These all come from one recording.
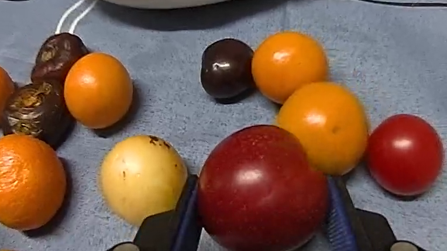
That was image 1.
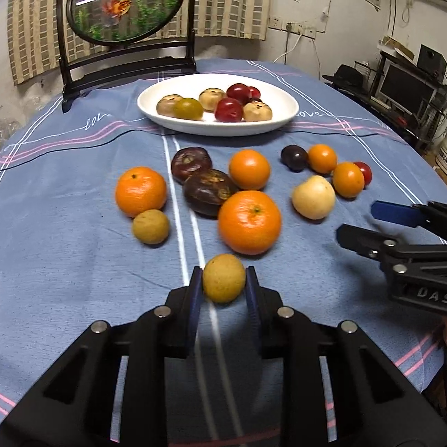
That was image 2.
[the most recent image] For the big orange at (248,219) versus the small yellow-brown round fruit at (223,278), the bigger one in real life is the big orange.
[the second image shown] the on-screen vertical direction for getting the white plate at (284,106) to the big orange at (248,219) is down
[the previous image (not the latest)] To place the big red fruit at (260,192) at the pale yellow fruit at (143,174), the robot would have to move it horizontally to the left in the image.
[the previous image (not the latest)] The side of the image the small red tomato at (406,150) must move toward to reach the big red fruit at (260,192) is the left.
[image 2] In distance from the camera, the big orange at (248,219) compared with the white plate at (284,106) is closer.
